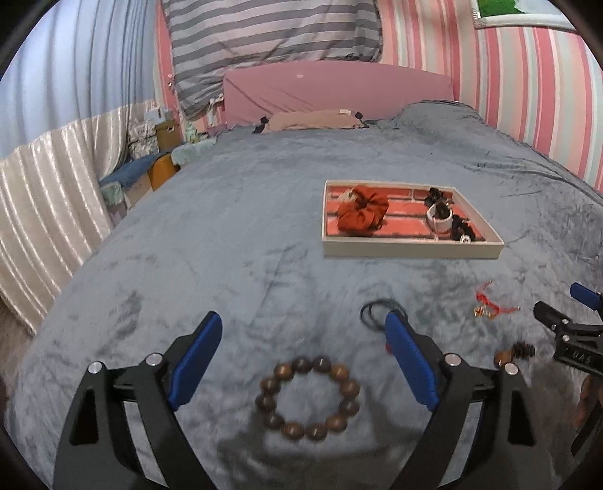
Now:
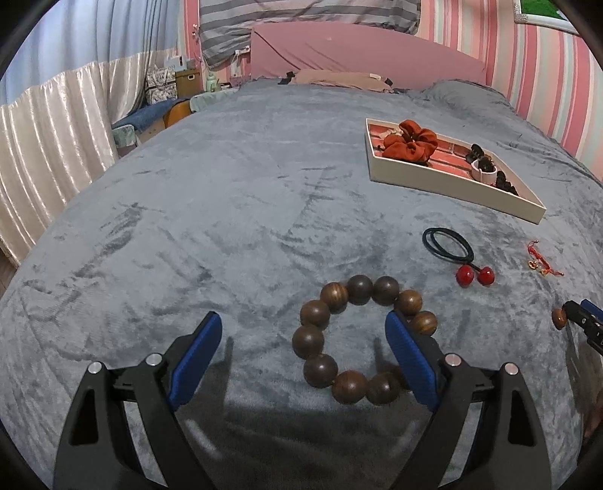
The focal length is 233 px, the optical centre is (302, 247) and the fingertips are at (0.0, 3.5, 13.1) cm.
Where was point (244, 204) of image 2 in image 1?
[219, 295]
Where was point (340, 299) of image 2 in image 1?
[286, 375]
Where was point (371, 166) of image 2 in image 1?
[323, 243]
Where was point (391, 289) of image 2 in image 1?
[324, 365]
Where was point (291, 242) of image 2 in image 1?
[254, 330]
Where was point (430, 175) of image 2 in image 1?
[375, 245]
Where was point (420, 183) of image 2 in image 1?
[369, 253]
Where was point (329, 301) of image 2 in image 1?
[279, 377]
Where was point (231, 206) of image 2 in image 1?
[209, 297]
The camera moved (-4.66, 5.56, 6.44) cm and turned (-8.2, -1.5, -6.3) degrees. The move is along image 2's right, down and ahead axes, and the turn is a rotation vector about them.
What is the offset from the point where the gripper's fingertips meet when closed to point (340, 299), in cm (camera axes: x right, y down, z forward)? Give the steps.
Match in image 1: (286, 375)
Lens distortion: too large to triangulate
Depth by eye ≈ 14.8 cm
Right of the camera = (x − centre x) × depth / focal length = (340 − 302) × 14.8 / 233 = 2.4 cm
Down from the camera = (y − centre y) × depth / focal length = (299 − 247) × 14.8 / 233 = 3.3 cm
Offset = (right, down, depth) − fingertips = (2.4, 3.3, 14.8) − (0.0, 3.5, 13.1) = (2.4, -0.2, 1.7) cm
Between the fingers? no
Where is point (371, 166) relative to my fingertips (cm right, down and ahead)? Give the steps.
Match in image 1: (323, 243)
Lens distortion: too large to triangulate
Depth by eye ≈ 27.3 cm
Right of the camera ≈ 8.7 cm
Down from the camera ≈ -10.2 cm
Offset = (right, down, depth) − fingertips = (8.7, -10.2, 27.3) − (0.0, 3.5, 13.1) = (8.7, -13.7, 14.2) cm
Between the fingers? no
